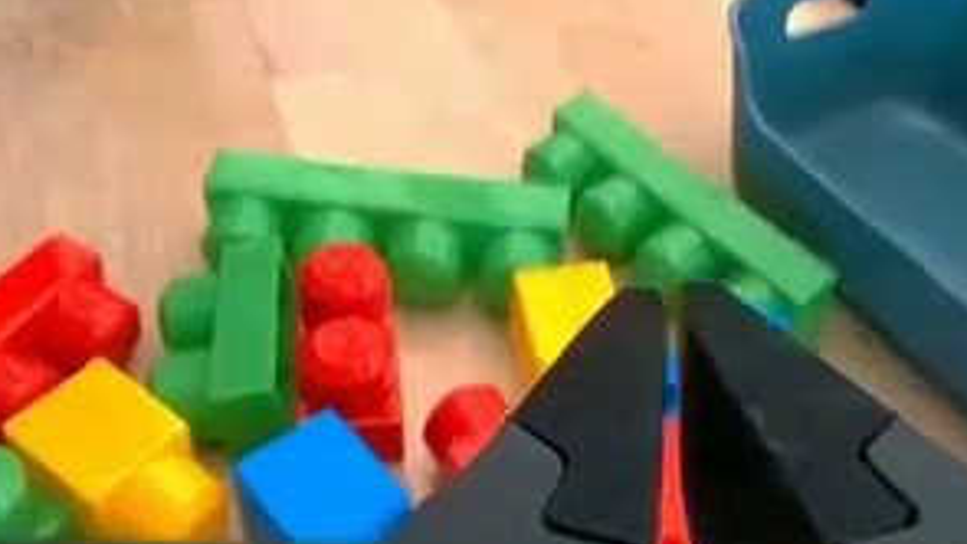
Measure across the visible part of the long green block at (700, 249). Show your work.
True span ≈ 12.2 cm
Opposite edges: (545, 138), (817, 332)
Apparent span = √((817 − 545)² + (332 − 138)²) = 334 px
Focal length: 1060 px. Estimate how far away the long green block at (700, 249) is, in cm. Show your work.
Distance from the camera = focal length × true span / apparent span = 1060 × 12.2 / 334 = 38.7 cm
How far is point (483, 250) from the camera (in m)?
0.364
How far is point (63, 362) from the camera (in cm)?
31.4
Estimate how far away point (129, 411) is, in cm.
28.8
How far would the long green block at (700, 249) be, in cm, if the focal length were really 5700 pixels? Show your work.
Distance from the camera = focal length × true span / apparent span = 5700 × 12.2 / 334 = 208.2 cm
